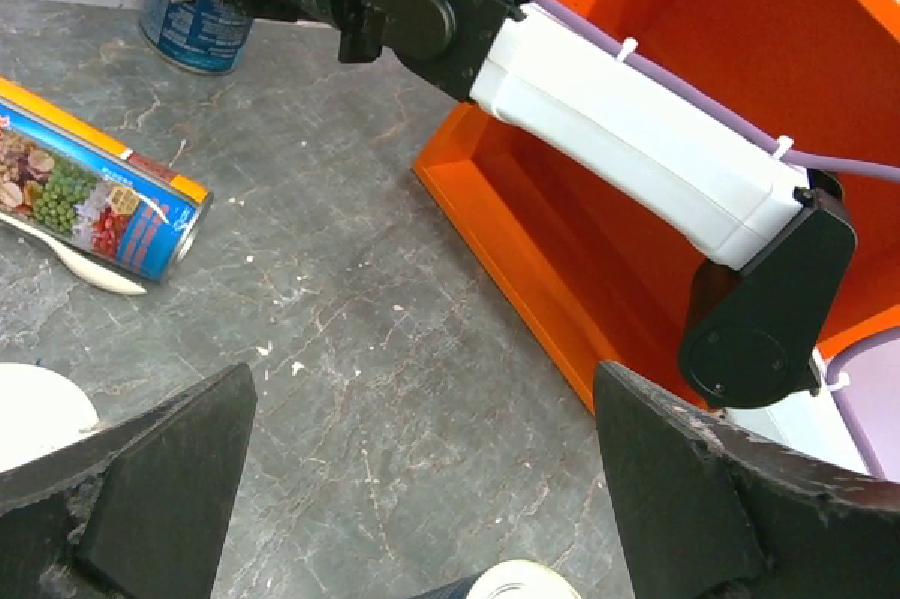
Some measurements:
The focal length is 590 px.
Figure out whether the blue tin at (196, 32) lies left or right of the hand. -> Left.
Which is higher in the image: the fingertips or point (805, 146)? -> Point (805, 146).
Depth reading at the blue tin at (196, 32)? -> ~18.2 inches.
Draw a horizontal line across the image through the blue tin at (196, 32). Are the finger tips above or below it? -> Below.
